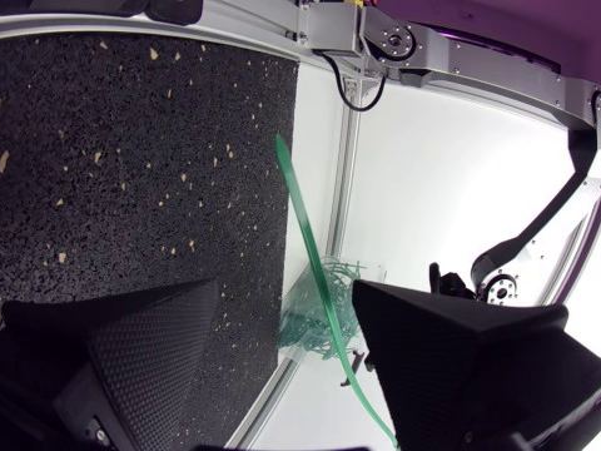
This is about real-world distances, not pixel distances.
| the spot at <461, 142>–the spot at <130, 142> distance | 71.2 cm |
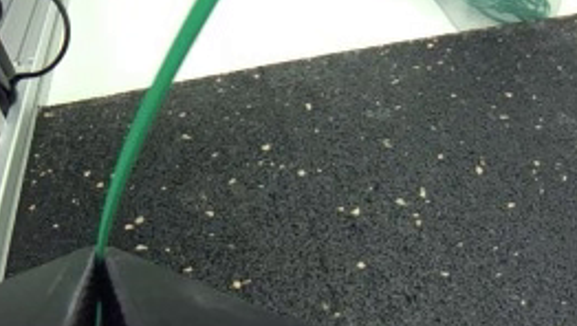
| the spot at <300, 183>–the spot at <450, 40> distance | 21.8 cm |
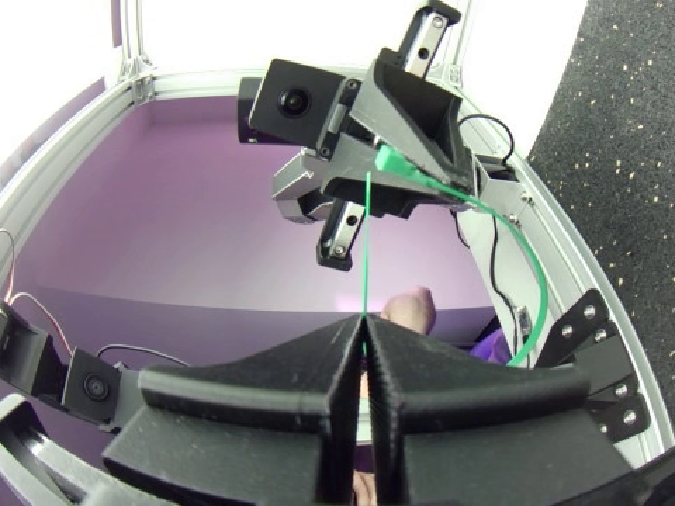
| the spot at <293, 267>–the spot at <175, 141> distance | 175.9 cm |
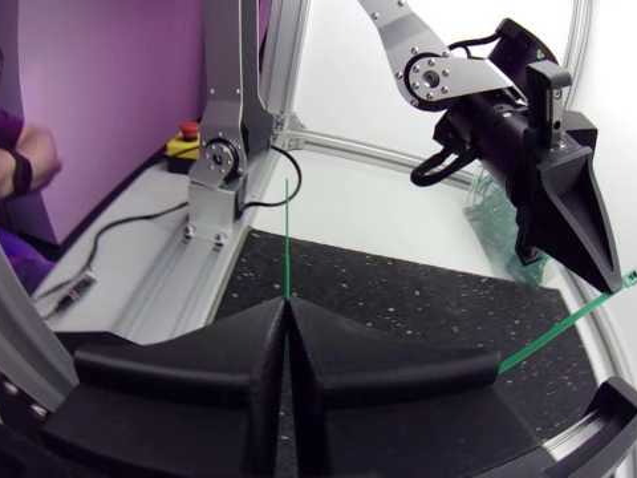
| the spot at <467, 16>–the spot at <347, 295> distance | 66.8 cm |
